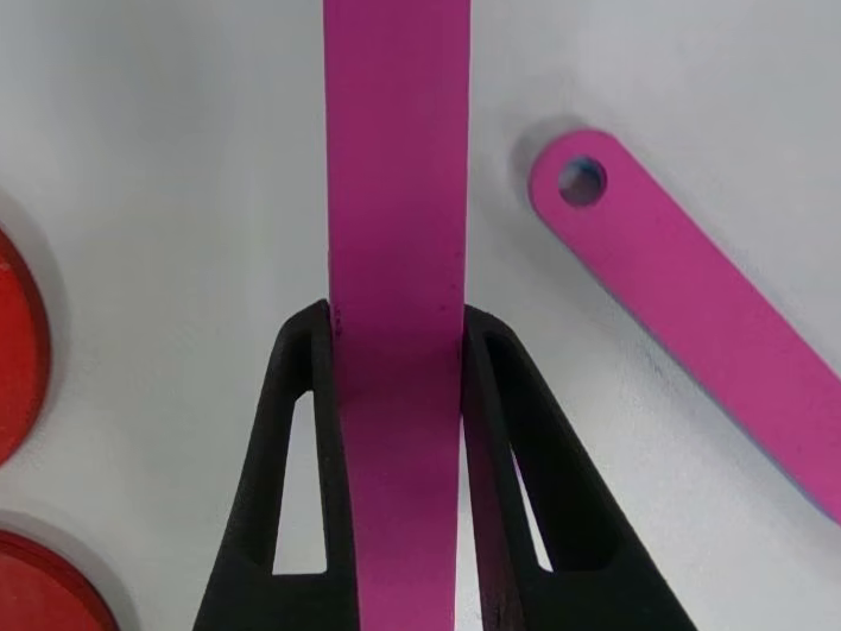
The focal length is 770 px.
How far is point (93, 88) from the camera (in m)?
0.151
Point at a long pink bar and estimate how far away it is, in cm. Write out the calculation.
Pixel: (631, 235)
Endpoints: (719, 403), (795, 331)
Span in the image = √((795 − 719)² + (403 − 331)²) = 105 px
Physical span ≈ 2.0 cm
Distance = focal length × physical span ÷ span in the image = 770 × 2.0 ÷ 105 = 14.7 cm
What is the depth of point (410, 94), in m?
0.108
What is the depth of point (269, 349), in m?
0.162
